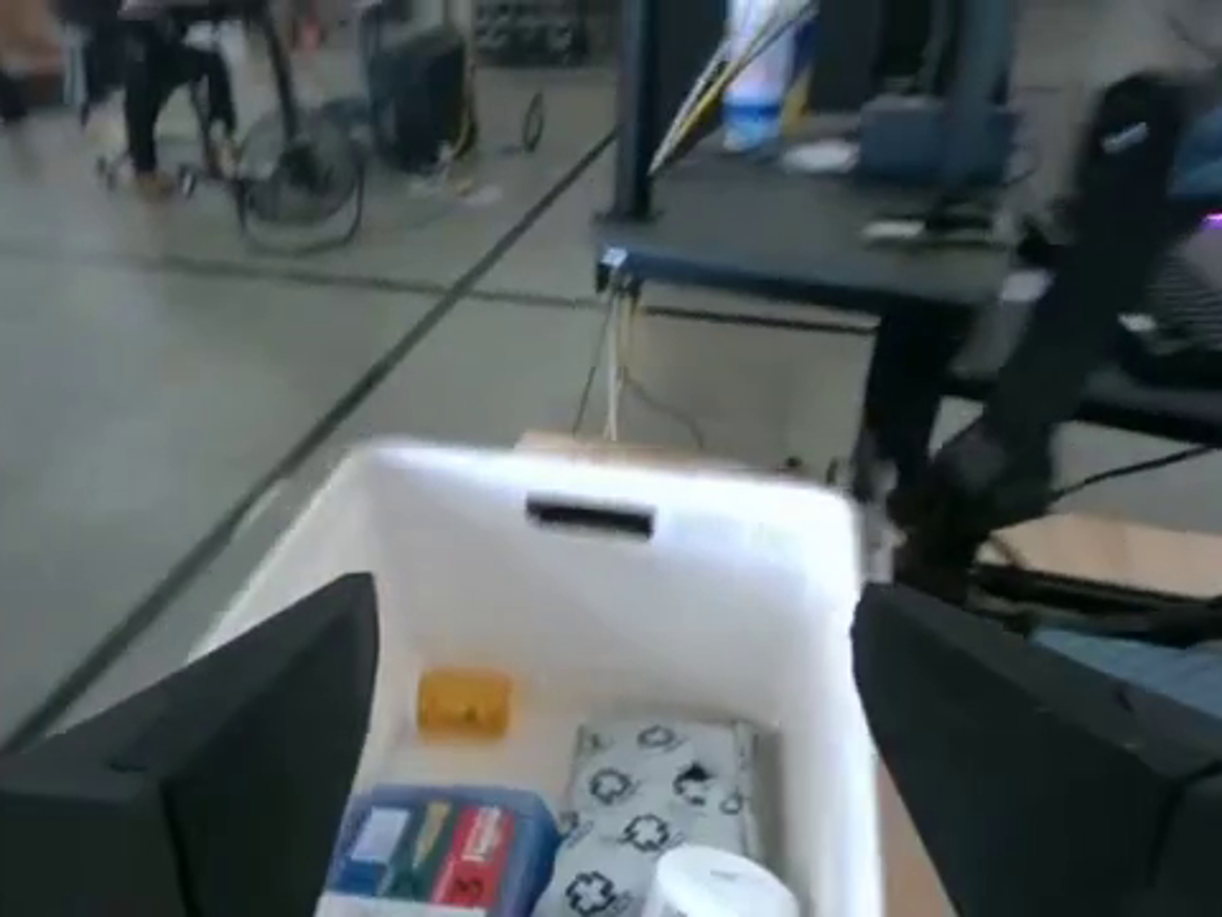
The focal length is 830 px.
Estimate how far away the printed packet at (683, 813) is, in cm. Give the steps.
Physical span ≈ 10.9 cm
Edges: (558, 813), (754, 813)
Span in pixels = 754 − 558 = 196 px
Distance = focal length × physical span ÷ span in pixels = 830 × 10.9 ÷ 196 = 46.2 cm
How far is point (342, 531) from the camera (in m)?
0.49
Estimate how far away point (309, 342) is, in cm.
260.9
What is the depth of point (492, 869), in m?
0.42
